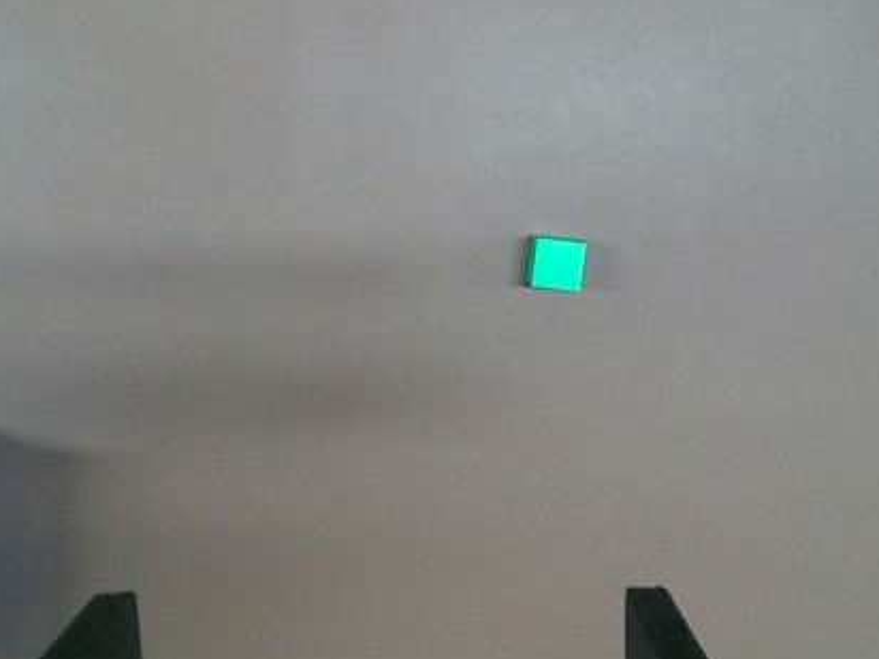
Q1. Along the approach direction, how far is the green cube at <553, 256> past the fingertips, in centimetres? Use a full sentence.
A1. Along where the gripper points, the separation between its tips and the green cube at <553, 256> is 42.9 centimetres.

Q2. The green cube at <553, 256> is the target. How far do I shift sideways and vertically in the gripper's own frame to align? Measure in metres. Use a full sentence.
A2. To center the green cube at <553, 256> on the tool axis, the gripper moves 0.096 metres to the right and 0.042 metres up.

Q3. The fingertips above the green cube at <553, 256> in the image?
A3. No.

